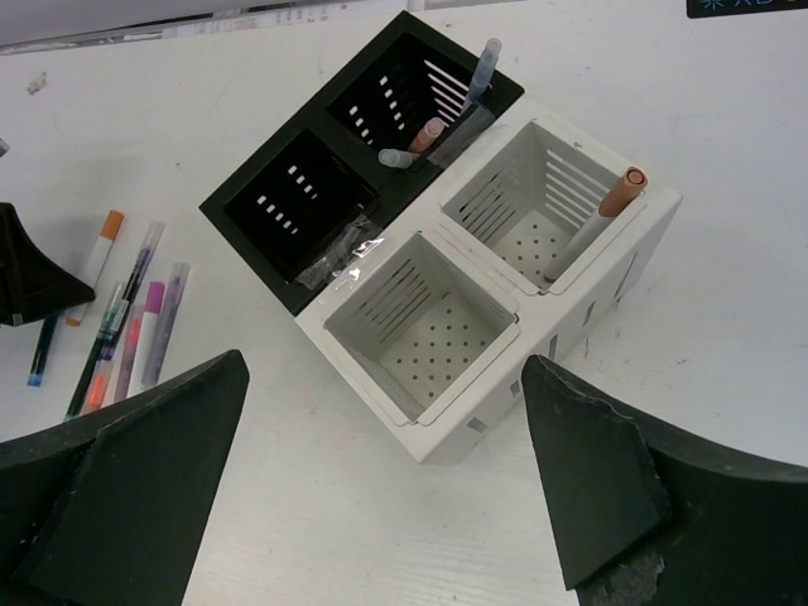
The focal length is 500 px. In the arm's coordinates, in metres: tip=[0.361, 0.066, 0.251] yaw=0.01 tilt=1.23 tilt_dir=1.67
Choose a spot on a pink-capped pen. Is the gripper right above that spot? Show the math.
Pink-capped pen: at (426, 134)
Going straight down, the gripper lands at: (443, 410)
Error right in the image ≈ -0.006 m
Error up in the image ≈ 0.157 m
Image right, in the arm's axes = (cos(yaw), sin(yaw)) = (cos(0.01), sin(0.01)) = (1.000, 0.010)
Image up, in the arm's axes = (-sin(yaw), cos(yaw)) = (-0.010, 1.000)
Move = error right × image right + error up × image up = -0.006 × (1.000, 0.010) + 0.157 × (-0.010, 1.000) = (-0.008, 0.157) m
Goal = tip + move = (0.361, 0.066) + (-0.008, 0.157) = (0.353, 0.223) m
Length of the move = √((-0.008)² + 0.157²) = 0.157 m
Lined up (within 0.02 m)? 0.157 ≥ 0.02, so no
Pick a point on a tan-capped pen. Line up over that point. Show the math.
Tan-capped pen: at (594, 221)
Going straight down, the gripper lands at: (443, 410)
Error right in the image ≈ 0.083 m
Error up in the image ≈ 0.102 m
Image right, in the arm's axes = (cos(yaw), sin(yaw)) = (cos(0.01), sin(0.01)) = (1.000, 0.010)
Image up, in the arm's axes = (-sin(yaw), cos(yaw)) = (-0.010, 1.000)
Move = error right × image right + error up × image up = 0.083 × (1.000, 0.010) + 0.102 × (-0.010, 1.000) = (0.082, 0.103) m
Goal = tip + move = (0.361, 0.066) + (0.082, 0.103) = (0.443, 0.169) m
Length of the move = √(0.082² + 0.103²) = 0.132 m
Lined up to begin with (within 0.02 m)? 0.132 ≥ 0.02, so no
